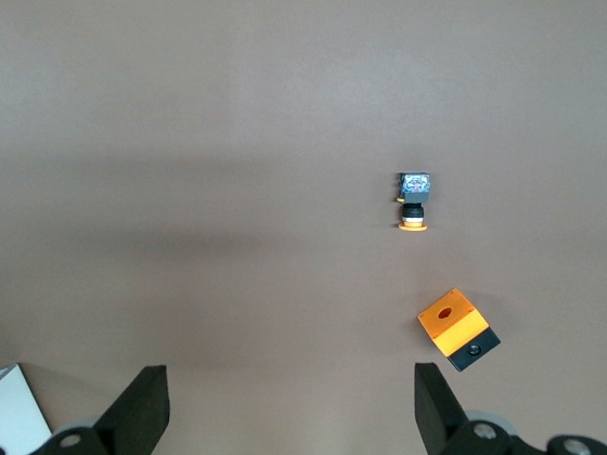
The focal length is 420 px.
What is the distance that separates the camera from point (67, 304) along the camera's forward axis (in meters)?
0.61

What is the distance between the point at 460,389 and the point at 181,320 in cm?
44.6

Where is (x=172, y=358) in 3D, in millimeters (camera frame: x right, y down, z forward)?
(-194, 194, 633)

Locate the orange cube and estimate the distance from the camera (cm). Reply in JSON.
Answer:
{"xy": [457, 327], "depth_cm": 55.1}

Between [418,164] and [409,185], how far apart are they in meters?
0.04

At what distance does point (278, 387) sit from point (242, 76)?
1.499ft

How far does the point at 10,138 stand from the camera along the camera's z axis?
0.55 metres

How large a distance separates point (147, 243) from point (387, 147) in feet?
1.17

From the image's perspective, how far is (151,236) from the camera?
589 millimetres

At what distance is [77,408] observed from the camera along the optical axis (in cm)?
64.9

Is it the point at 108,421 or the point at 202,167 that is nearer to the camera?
the point at 108,421

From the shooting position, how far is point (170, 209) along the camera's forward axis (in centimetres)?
58.1

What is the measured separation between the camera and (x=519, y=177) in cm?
58.1

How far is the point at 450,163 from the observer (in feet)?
1.89

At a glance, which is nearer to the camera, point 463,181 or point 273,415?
point 463,181

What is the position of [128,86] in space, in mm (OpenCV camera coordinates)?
(-225, -182, 541)

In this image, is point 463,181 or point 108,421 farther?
point 463,181

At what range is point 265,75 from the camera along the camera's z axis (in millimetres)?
541
